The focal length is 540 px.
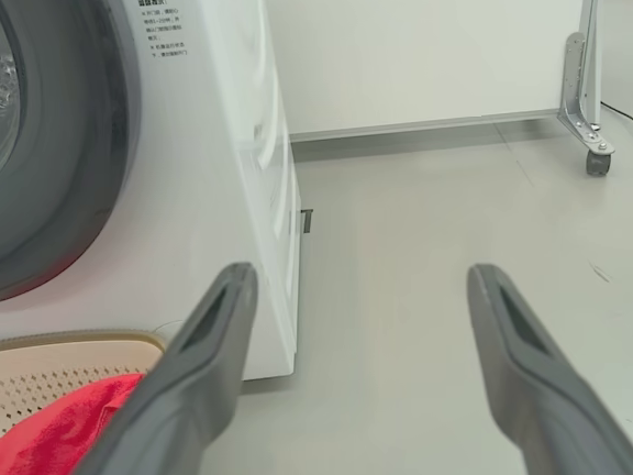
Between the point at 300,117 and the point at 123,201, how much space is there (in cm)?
63.9

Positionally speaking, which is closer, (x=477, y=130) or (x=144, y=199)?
(x=144, y=199)

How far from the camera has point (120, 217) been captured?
1.633ft

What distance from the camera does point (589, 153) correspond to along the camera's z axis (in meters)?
0.96

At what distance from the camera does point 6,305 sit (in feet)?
1.81

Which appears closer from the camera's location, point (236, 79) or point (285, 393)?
point (236, 79)

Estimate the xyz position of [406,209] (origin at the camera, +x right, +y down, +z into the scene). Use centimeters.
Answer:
(15.6, -4.8, 94.3)

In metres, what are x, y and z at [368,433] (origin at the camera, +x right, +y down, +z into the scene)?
(0.056, 0.211, 0.581)

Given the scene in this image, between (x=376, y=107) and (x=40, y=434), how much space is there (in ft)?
2.68

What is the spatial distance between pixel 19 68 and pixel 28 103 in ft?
0.09

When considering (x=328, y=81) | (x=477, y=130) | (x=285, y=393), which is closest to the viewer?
(x=285, y=393)

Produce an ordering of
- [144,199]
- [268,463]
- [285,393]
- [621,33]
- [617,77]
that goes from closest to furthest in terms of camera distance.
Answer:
[144,199] < [268,463] < [285,393] < [617,77] < [621,33]

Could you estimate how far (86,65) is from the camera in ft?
1.26

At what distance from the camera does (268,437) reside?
59.6 cm

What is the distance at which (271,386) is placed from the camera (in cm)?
65.4

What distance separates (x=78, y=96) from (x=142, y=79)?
50 millimetres

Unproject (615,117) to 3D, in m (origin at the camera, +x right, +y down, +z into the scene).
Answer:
(0.653, -0.262, 1.146)

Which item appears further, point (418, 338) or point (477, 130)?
point (477, 130)

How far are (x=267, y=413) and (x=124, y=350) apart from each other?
0.17 m

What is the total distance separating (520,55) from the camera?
1.00 meters

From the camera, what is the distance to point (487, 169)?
102.9cm

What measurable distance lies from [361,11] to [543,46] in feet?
1.15

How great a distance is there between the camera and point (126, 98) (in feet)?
1.30
